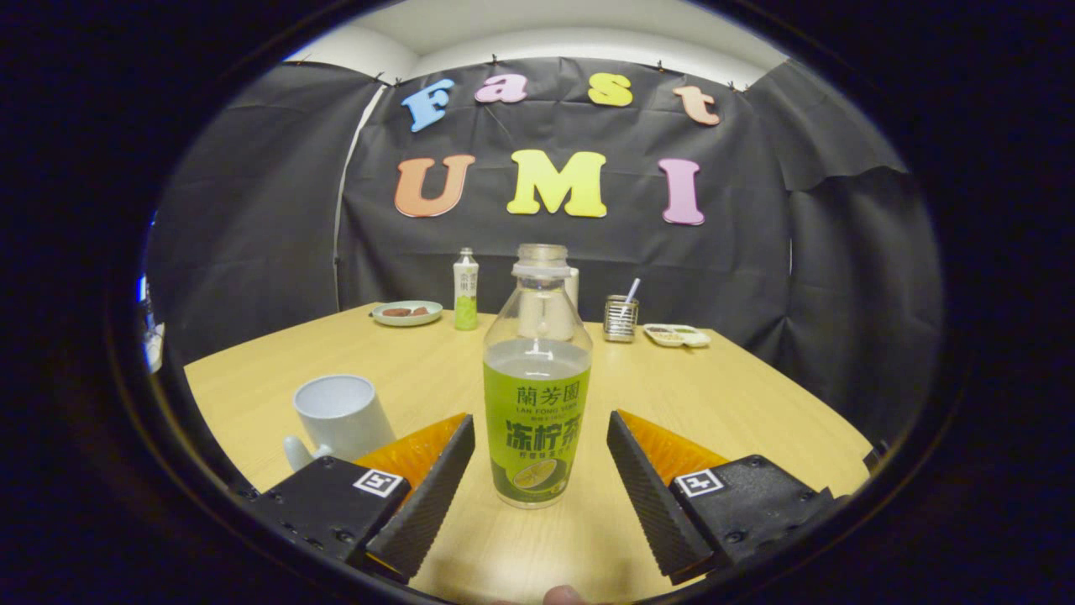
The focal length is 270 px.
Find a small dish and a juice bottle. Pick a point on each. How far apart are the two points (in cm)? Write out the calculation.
Small dish: pixel (412, 320), depth ~ 59.0 cm
Juice bottle: pixel (539, 345), depth ~ 12.8 cm
Offset in the image plane ~ 31.3 cm
Depth offset = 59.0 - 12.8 = 46.2 cm
Distance = sqrt(offset in the image plane**2 + depth offset**2) = sqrt(31.3**2 + 46.2**2) = 55.8 cm
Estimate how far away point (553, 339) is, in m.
0.129
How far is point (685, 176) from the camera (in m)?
0.739
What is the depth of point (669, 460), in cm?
8.5
